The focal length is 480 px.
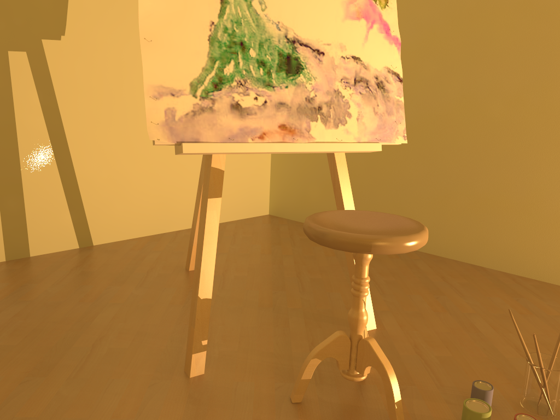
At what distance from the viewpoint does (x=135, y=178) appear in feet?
10.1

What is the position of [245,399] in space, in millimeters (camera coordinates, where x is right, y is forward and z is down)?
(-104, 1446, 565)

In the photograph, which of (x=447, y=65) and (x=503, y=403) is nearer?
(x=503, y=403)

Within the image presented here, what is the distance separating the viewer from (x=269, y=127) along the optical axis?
163 cm

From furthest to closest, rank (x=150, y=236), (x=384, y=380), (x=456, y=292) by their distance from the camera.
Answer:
(x=150, y=236) → (x=456, y=292) → (x=384, y=380)

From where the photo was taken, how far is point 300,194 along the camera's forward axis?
12.3 feet

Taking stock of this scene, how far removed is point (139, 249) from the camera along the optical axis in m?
2.91

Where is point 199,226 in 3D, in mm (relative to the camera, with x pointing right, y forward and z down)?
(-264, 1600, 53)

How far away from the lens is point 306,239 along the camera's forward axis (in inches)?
129

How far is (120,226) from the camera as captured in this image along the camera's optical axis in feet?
10.0

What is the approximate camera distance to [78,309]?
6.65 ft

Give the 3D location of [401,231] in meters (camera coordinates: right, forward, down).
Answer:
(0.33, 1.32, 0.06)

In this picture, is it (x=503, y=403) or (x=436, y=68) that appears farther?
(x=436, y=68)

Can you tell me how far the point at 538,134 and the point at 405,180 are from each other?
819 millimetres

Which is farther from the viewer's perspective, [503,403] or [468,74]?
[468,74]

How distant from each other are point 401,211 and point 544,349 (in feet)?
4.71

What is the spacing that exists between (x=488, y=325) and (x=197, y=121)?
146 centimetres

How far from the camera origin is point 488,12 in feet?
8.70

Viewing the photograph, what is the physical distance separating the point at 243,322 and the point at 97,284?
0.81 m

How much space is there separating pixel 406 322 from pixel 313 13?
1275mm

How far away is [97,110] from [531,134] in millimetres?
2416

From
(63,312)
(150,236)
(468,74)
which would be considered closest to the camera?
(63,312)

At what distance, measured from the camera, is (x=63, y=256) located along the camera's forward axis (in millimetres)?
2715
